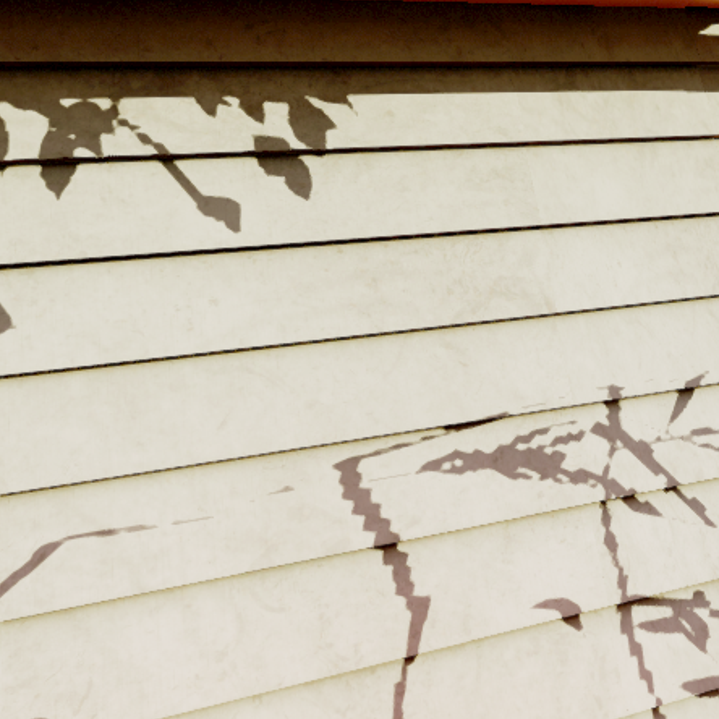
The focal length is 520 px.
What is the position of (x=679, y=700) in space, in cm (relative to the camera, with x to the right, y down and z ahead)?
(82, 85, 137)

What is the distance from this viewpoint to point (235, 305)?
50.5 inches

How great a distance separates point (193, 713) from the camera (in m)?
1.24

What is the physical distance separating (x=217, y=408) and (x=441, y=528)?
1.99 feet

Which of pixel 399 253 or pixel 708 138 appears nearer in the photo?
pixel 399 253

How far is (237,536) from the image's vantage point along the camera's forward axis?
49.5 inches

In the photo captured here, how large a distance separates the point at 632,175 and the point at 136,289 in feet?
4.59

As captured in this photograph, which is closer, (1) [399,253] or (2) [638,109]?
(1) [399,253]

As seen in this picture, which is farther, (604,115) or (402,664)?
(604,115)

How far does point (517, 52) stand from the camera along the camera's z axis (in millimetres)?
1402

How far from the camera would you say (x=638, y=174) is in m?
1.43

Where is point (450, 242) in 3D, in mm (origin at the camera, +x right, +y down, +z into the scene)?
(251, -324, 1362)

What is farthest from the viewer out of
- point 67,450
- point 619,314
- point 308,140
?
point 619,314

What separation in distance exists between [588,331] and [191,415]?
1049mm

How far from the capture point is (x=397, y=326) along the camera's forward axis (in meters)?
1.32

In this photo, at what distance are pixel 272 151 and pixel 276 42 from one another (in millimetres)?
311

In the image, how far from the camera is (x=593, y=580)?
1346mm

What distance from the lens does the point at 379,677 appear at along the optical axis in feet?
4.22

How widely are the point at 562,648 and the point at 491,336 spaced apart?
2.58ft

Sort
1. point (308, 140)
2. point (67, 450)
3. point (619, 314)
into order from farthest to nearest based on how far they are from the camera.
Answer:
point (619, 314) > point (308, 140) > point (67, 450)

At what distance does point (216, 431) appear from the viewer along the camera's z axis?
126 centimetres

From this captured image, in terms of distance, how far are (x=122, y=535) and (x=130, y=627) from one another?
19 centimetres

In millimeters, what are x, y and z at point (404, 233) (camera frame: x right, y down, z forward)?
(120, -337, 1331)
